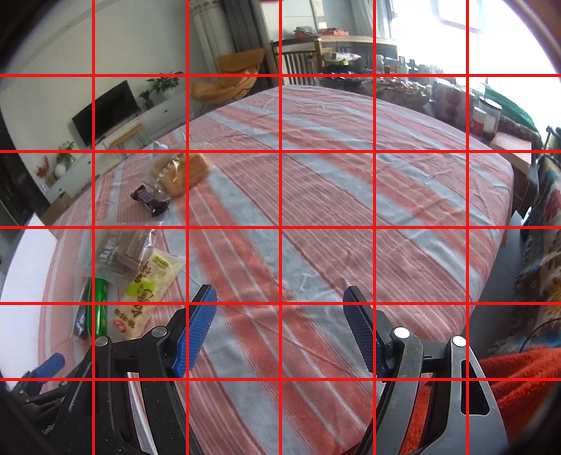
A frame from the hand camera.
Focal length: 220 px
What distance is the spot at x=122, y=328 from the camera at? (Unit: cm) 14.6
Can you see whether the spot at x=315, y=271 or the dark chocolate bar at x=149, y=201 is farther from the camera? dark chocolate bar at x=149, y=201
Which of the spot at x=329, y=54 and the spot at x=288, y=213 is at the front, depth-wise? spot at x=288, y=213
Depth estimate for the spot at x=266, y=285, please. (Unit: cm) 17.5
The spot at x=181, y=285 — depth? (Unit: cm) 19.1
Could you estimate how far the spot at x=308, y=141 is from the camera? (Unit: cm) 31.7
